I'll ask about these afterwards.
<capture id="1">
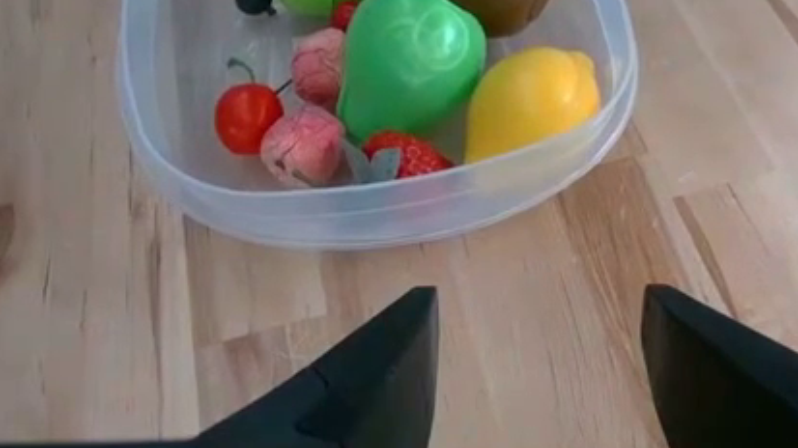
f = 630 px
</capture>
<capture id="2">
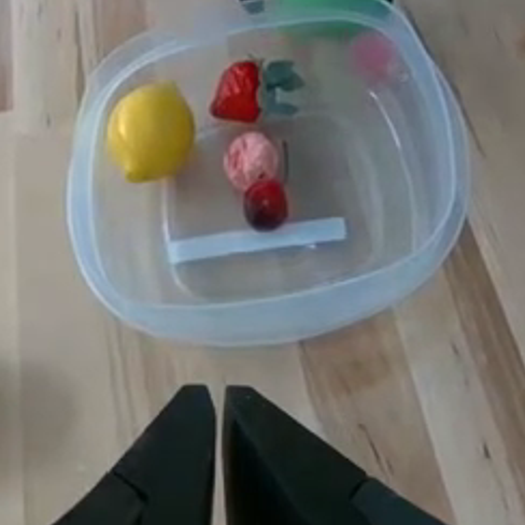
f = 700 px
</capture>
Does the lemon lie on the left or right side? left
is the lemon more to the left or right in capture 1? right
